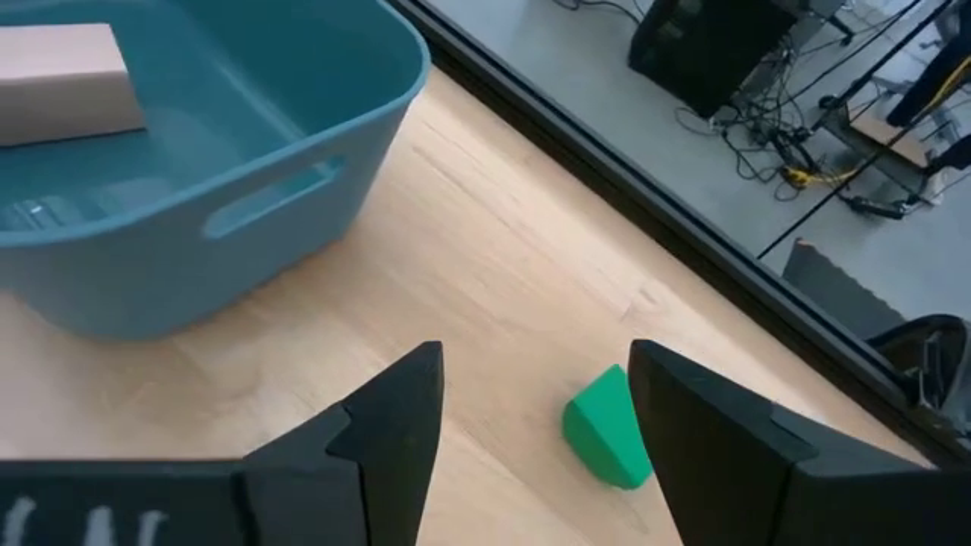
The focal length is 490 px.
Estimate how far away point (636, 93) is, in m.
2.183
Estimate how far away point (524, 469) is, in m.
0.182
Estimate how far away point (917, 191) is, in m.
2.405
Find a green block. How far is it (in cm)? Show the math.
Position in the image: (606, 429)
Endpoints: (589, 383), (617, 487)
Size in pixels = √((617 − 589)² + (487 − 383)²) = 108 px
Real size ≈ 3.9 cm
Depth = focal length × real size ÷ size in pixels = 490 × 3.9 ÷ 108 = 17.7 cm
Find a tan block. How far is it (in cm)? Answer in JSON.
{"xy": [61, 82], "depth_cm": 17.4}
